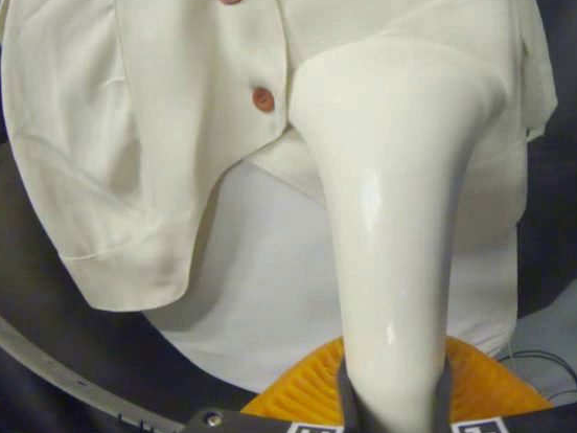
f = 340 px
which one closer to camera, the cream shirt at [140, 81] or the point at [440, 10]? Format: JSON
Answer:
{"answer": "point at [440, 10]"}
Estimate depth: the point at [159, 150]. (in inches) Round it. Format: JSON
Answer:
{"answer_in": 8}
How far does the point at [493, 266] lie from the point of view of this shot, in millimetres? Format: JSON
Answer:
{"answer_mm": 202}
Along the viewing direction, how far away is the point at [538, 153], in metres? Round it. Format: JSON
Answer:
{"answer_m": 0.51}
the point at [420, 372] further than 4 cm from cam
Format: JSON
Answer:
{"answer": true}
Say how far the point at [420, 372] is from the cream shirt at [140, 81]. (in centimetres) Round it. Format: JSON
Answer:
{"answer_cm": 21}
